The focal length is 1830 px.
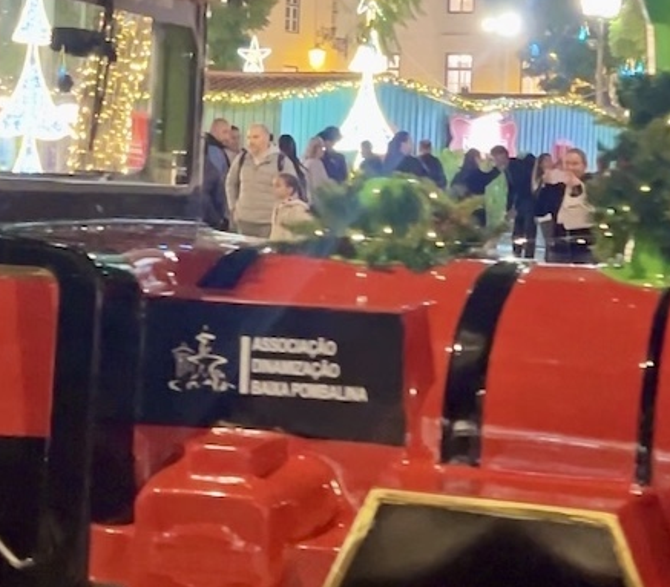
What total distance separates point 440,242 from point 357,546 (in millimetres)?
1044

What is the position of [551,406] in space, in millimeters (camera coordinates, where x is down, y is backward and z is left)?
(284, -4656, -541)

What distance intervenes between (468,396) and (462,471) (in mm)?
201

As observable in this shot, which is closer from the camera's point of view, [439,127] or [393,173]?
[393,173]

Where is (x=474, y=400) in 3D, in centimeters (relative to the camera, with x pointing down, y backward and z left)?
(27, -474, -36)

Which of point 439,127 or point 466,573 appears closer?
point 466,573

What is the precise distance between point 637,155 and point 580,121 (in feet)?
70.1

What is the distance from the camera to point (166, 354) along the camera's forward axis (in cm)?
502

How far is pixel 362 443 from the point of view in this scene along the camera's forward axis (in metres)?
4.89

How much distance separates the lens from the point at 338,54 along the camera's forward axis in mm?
56237

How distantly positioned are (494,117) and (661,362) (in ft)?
71.6

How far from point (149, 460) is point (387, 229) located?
91cm

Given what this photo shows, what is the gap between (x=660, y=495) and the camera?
15.0 feet

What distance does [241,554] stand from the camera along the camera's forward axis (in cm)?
463

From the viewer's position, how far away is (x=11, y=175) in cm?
511

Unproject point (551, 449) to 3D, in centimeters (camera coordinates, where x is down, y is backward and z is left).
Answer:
(39, -466, -54)

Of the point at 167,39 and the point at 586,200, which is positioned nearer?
the point at 586,200

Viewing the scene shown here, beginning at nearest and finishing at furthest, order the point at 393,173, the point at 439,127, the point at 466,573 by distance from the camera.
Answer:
1. the point at 466,573
2. the point at 393,173
3. the point at 439,127

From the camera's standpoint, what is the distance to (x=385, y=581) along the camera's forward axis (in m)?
4.39

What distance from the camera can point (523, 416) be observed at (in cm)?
468

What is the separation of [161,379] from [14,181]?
0.71 metres

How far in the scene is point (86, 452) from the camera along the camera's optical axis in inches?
195

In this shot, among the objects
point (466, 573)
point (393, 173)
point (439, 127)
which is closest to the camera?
point (466, 573)
